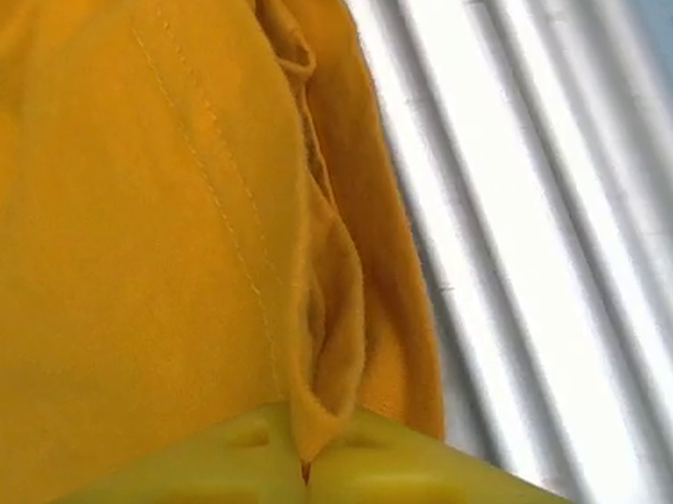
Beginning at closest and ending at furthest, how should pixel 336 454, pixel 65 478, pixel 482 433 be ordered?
pixel 336 454
pixel 65 478
pixel 482 433

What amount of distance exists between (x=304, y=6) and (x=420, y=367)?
0.104m

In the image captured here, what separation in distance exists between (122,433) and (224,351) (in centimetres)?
3.1

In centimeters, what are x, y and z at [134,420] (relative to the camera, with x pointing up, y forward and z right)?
(-4.1, 17.3, -5.0)

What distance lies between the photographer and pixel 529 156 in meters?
0.219

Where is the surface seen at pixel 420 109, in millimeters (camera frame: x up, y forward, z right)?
(44, 218, 26)

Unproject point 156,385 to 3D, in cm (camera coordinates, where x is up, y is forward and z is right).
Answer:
(-3.3, 17.4, -4.5)

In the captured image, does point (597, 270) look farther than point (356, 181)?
Yes

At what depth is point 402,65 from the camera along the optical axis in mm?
219

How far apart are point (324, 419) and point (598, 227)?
0.530 feet

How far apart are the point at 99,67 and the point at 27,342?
0.074m

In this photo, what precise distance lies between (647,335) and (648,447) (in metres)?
0.032

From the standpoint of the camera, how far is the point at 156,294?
177mm

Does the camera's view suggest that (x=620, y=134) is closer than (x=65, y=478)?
No

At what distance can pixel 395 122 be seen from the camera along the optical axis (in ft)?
0.712

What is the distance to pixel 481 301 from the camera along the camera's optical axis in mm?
214

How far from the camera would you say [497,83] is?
0.220m

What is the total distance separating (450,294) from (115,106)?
0.111m

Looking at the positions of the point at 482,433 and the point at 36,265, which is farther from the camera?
the point at 482,433

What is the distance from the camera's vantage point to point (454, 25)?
8.71 inches

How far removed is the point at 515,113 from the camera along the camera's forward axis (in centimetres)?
22.0

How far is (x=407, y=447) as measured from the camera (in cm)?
7.9

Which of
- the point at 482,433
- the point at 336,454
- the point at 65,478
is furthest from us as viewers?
the point at 482,433
